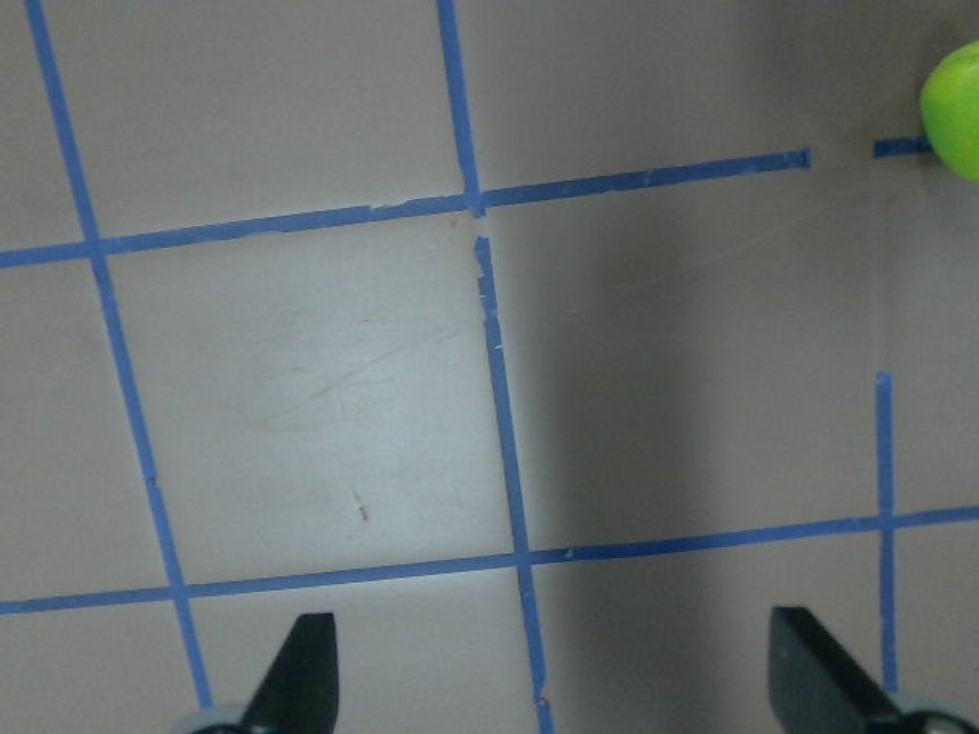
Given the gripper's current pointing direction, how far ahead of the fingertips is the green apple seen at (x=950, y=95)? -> 0.229 metres.
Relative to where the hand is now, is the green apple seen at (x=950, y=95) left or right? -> Right.
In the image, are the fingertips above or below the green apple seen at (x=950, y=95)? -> Below.
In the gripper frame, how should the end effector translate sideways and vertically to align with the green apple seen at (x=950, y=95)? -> Right by 0.223 metres, then up by 0.175 metres.
